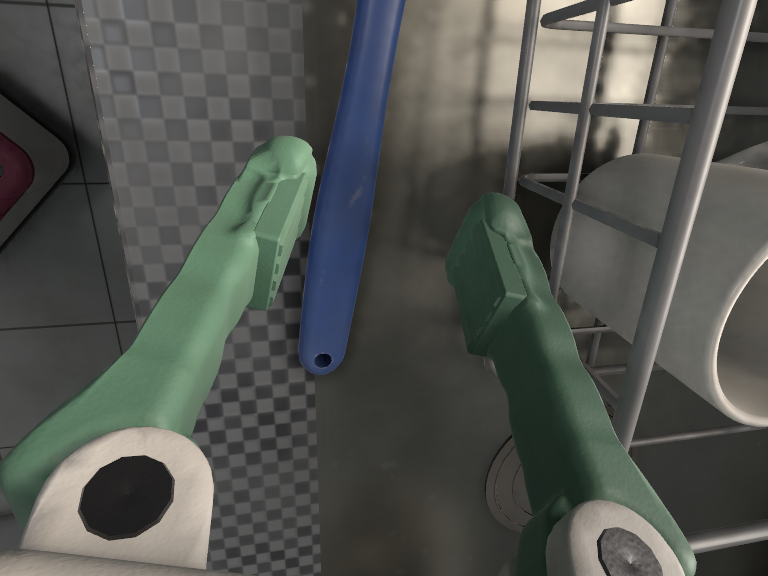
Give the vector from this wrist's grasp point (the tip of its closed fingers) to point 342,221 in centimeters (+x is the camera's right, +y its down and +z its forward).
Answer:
(-1.8, -0.7, 6.5)

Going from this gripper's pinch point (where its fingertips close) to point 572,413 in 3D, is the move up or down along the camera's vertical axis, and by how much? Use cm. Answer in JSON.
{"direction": "down", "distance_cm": 4.3}

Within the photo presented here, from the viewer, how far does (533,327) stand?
101 mm

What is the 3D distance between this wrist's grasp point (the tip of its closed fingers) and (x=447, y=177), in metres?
0.100

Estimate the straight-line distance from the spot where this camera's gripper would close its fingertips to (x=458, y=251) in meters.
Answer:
0.023

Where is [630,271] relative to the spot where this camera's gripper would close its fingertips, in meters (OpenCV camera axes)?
(0.086, 0.015, 0.032)

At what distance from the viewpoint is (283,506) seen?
281 millimetres

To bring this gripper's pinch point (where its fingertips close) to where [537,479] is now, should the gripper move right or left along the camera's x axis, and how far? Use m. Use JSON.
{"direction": "right", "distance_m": 0.028}

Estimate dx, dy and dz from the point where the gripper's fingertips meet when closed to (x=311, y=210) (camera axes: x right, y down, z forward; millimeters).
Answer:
(-34, -15, 83)

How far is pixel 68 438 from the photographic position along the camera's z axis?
0.188 ft

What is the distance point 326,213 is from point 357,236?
1.7cm

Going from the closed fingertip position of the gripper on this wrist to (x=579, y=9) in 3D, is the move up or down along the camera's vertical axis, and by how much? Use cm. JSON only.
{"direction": "up", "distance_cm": 6.9}

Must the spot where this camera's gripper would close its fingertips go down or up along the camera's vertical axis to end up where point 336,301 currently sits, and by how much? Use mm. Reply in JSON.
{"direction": "down", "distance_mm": 27}

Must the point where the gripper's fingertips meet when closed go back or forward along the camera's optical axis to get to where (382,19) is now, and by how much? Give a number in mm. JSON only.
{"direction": "forward", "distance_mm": 26}

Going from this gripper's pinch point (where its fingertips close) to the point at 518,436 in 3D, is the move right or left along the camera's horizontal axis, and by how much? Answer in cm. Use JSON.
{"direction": "right", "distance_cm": 2.7}

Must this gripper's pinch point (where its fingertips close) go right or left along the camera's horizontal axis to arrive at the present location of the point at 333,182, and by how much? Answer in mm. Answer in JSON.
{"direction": "left", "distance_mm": 21}

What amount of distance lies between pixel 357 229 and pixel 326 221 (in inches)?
0.54

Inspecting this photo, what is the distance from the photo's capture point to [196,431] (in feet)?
0.816

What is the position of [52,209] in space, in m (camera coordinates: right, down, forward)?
(-0.645, -0.153, 0.916)

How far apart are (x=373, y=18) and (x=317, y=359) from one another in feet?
0.503
